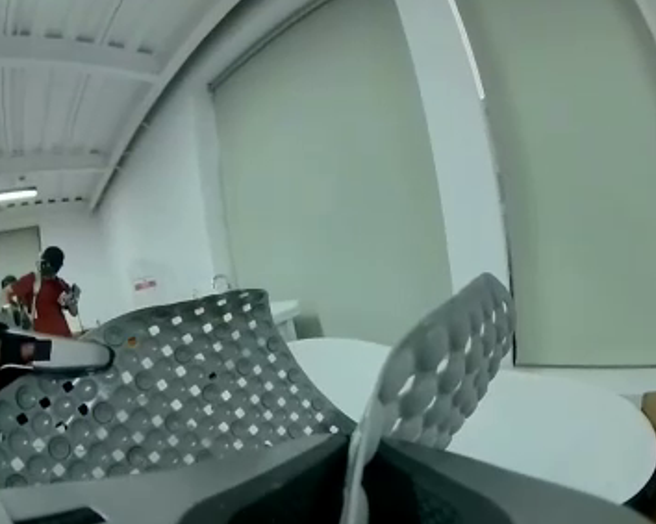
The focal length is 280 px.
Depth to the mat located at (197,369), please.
roughly 29.2 centimeters
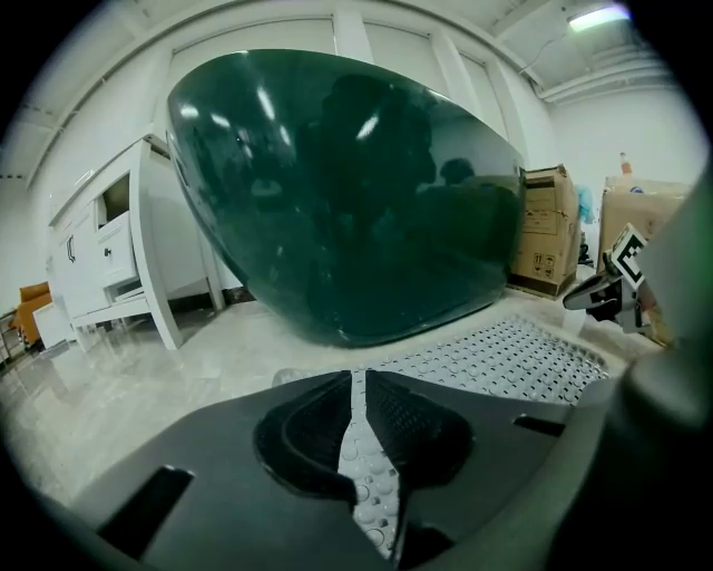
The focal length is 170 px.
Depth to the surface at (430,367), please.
roughly 29.5 centimeters
